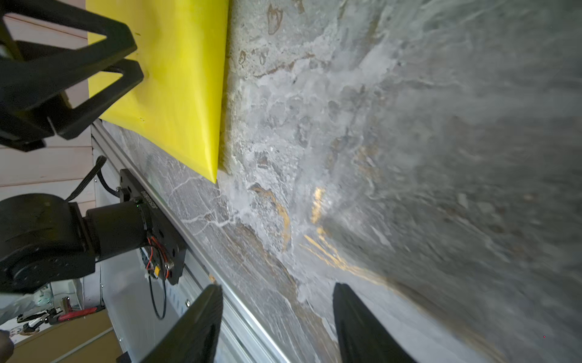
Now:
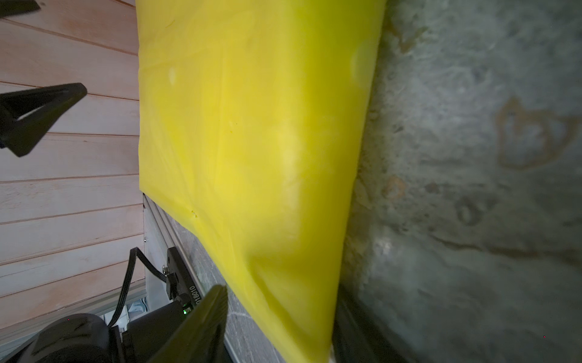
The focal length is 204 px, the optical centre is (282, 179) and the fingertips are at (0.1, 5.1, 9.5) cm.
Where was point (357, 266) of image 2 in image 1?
[232, 108]
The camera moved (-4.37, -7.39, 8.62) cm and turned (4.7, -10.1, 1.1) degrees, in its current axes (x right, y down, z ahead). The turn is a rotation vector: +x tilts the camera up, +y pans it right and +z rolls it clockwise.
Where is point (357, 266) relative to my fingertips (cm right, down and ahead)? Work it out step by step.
Same point in image 1: (232, 108)
Lens distortion: small, but non-square pixels can throw off triangulation
Depth: about 8.6 cm
Right of the camera: about 3.2 cm
Down from the camera: about 3.4 cm
Offset = (right, down, depth) - fingertips = (3.2, 3.4, 8.6) - (0.1, 5.1, 9.5) = (3.1, -1.7, -0.9) cm
Between the fingers? no
